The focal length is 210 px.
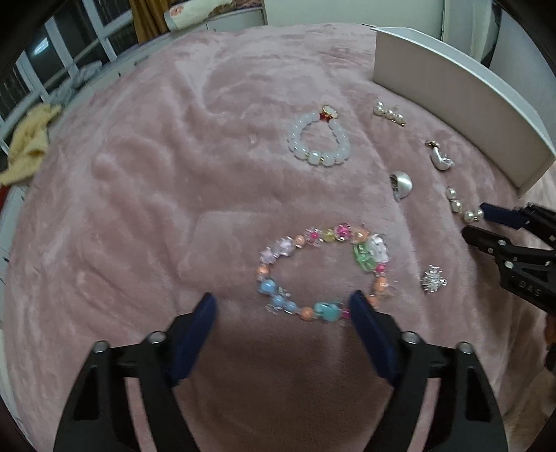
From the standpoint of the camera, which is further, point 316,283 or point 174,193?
point 174,193

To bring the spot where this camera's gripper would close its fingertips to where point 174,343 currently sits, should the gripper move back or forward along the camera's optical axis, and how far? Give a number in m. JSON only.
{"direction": "back", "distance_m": 0.059}

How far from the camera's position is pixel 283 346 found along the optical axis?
4.56 inches

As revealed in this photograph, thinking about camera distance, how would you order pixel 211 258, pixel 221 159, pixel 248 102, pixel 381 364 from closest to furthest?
pixel 381 364 → pixel 211 258 → pixel 221 159 → pixel 248 102

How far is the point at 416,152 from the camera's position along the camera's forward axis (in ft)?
0.566

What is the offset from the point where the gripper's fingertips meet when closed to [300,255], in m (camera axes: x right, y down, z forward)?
(0.013, -0.025, 0.003)

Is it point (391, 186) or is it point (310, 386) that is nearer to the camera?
point (310, 386)

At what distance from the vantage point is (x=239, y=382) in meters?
0.110

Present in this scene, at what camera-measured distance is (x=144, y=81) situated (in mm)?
211

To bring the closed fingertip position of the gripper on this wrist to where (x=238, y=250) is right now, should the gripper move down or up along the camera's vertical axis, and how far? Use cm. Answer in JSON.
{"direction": "up", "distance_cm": 2.8}

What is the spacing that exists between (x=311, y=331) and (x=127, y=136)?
0.827 feet

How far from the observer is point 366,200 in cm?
14.9

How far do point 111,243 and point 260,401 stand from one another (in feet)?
0.518

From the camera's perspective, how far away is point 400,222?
145 mm

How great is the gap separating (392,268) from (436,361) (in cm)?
7.9

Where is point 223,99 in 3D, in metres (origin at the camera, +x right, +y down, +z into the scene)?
(-0.064, -0.158, 0.197)

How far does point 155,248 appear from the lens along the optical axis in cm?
14.2

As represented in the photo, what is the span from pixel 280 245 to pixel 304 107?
0.149 m

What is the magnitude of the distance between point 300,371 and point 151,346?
3.35 inches

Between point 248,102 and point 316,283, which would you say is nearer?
point 316,283

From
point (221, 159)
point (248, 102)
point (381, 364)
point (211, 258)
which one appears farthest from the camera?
point (248, 102)

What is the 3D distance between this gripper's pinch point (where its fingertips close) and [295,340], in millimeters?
30

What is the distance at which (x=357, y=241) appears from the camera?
5.34 inches

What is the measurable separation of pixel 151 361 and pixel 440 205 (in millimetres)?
225

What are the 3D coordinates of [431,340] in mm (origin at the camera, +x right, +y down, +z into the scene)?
(107, 71, 111)

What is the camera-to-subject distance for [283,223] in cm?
14.2

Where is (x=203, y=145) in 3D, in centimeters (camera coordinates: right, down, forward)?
(-6.8, -8.4, 16.9)
